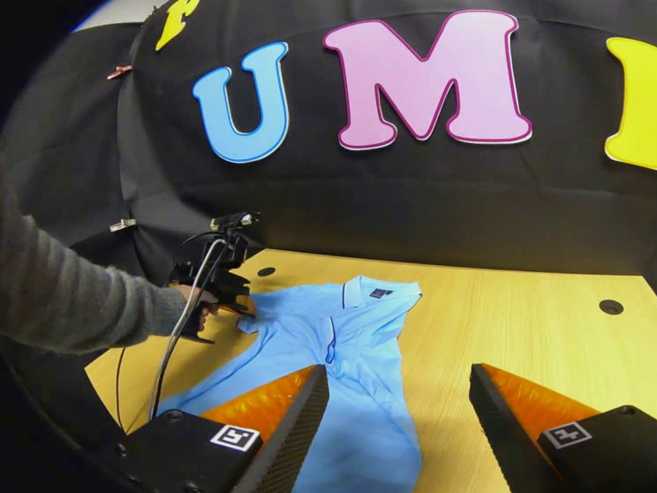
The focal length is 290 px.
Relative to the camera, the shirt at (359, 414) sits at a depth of 11.9 inches.
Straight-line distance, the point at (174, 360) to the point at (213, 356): 4.0 inches.
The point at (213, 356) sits 18.8 inches from the camera.
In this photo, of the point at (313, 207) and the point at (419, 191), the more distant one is the point at (313, 207).
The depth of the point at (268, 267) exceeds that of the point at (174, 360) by 13.8 inches.
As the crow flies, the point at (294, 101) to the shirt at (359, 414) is 25.2 inches.
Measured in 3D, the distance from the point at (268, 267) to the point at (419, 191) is 19.7 inches.
